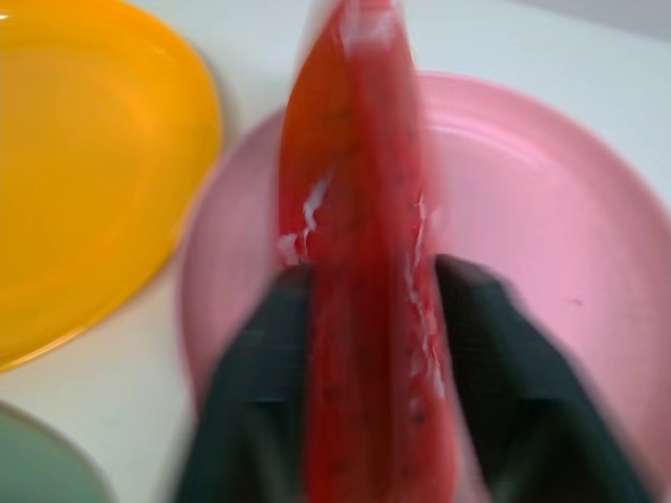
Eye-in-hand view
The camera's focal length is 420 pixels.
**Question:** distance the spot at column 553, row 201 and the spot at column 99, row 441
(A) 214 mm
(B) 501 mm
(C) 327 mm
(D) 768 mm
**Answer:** (A)

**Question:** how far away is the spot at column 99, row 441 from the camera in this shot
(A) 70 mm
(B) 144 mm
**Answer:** (B)

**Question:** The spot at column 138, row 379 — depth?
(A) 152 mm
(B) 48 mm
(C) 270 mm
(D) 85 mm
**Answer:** (A)

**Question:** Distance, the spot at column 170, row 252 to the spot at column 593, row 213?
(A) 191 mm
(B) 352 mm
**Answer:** (A)

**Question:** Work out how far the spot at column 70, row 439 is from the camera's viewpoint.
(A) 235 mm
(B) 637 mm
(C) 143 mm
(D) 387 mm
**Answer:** (C)

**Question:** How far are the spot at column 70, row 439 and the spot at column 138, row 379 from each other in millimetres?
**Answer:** 28 mm

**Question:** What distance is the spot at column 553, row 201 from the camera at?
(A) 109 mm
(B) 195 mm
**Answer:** (B)

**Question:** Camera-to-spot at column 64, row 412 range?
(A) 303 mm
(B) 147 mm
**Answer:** (B)

